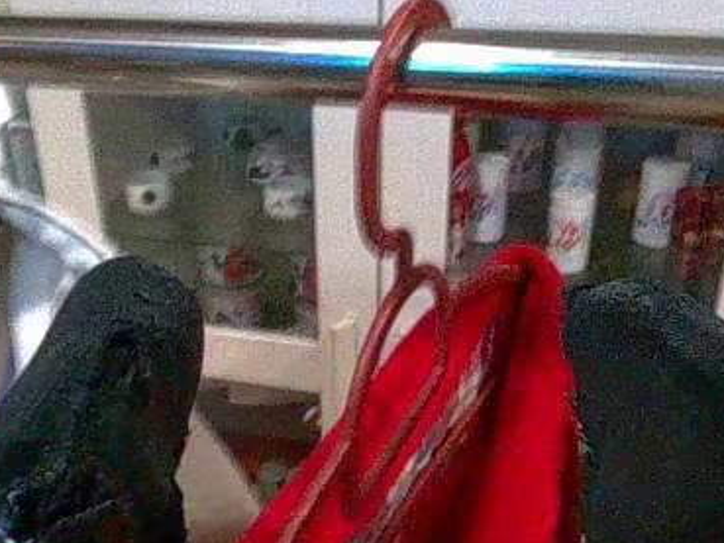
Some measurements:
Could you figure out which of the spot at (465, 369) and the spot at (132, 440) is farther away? the spot at (465, 369)
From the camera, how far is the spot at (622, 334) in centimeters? 9.2 cm
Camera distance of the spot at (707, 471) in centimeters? 7.6 cm
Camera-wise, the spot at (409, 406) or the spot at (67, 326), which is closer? the spot at (67, 326)
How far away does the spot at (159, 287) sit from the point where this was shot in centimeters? 8.8 cm
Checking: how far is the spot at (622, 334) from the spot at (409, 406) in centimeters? 19.4 cm
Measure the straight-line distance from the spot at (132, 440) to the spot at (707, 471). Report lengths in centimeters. 5.3 cm
